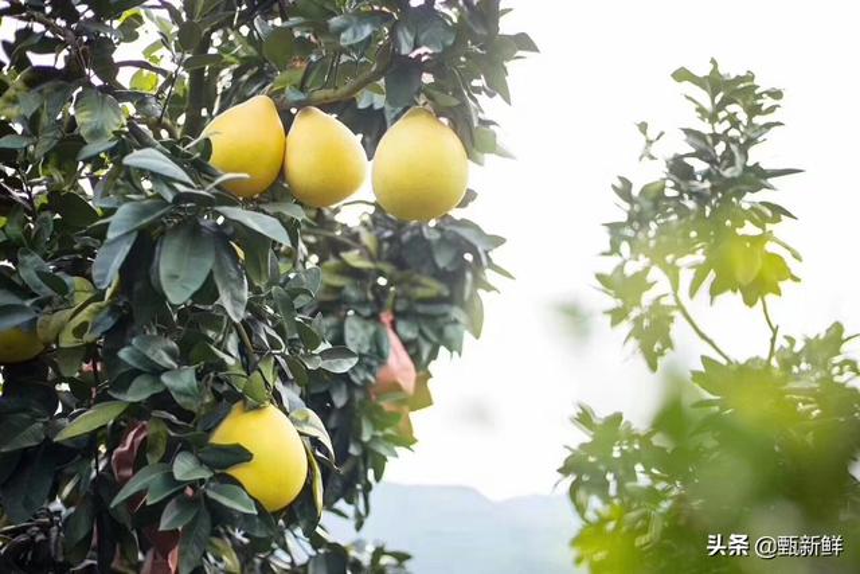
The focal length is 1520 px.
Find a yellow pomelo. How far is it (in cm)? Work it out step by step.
Location: (419, 168)
Endpoints: (417, 219), (423, 109)
Apparent size = sqrt((423 - 417)^2 + (219 - 109)^2) = 110 px
Real size: about 16.8 cm
Depth = focal length * real size / apparent size = 1520 * 16.8 / 110 = 232.1 cm
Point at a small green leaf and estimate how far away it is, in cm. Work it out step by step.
Location: (184, 261)
Endpoints: (175, 304), (194, 222)
Apparent size = sqrt((194 - 175)^2 + (304 - 222)^2) = 84 px
Real size: about 11.3 cm
Depth = focal length * real size / apparent size = 1520 * 11.3 / 84 = 204.5 cm
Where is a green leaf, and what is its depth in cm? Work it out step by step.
Location: (230, 281)
Endpoints: (222, 241), (238, 321)
Apparent size = sqrt((238 - 222)^2 + (321 - 241)^2) = 82 px
Real size: about 11.3 cm
Depth = focal length * real size / apparent size = 1520 * 11.3 / 82 = 209.5 cm
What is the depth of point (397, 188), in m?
2.321
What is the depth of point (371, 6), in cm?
223.7
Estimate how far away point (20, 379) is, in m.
2.548
